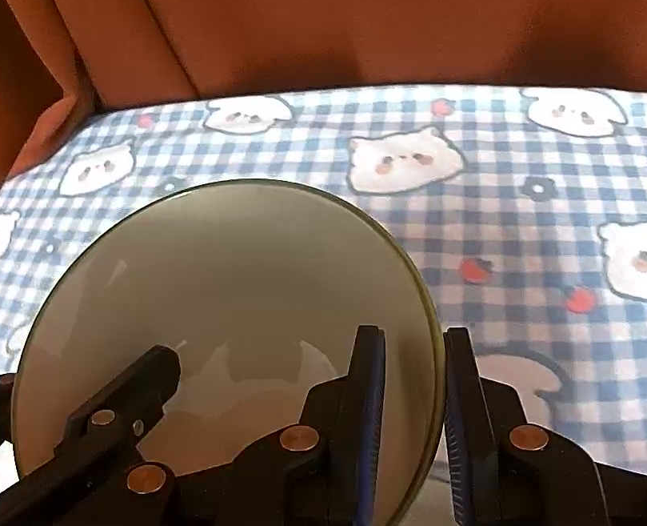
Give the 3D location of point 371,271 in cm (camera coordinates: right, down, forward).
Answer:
(1.2, 0.2, 12.8)

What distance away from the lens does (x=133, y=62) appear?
0.489 m

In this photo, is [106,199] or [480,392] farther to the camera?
[106,199]

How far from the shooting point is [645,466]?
0.232 metres

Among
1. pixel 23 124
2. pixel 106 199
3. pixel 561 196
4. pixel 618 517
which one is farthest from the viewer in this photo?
pixel 23 124

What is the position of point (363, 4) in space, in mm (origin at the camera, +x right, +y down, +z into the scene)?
(30, -238, 410)

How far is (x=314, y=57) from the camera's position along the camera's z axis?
1.552 feet

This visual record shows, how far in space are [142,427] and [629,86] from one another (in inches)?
20.28

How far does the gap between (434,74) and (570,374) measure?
32.5 centimetres

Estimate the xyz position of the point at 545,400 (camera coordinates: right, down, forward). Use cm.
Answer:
(13.3, 8.8, 27.4)

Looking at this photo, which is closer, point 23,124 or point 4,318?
point 4,318

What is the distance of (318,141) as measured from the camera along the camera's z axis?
1.490ft

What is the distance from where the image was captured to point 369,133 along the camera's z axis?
45.2 cm

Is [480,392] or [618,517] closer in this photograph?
[618,517]

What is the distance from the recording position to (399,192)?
399 millimetres

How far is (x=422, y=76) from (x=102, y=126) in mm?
387

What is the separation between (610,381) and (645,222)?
14.5 cm

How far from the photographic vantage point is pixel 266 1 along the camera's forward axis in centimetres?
42.2

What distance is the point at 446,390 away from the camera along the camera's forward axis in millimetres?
102

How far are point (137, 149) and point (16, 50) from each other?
266 millimetres

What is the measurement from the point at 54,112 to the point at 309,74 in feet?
1.015

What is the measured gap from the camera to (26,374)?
0.425 feet

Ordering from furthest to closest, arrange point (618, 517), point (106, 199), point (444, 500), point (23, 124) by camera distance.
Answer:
point (23, 124)
point (106, 199)
point (444, 500)
point (618, 517)
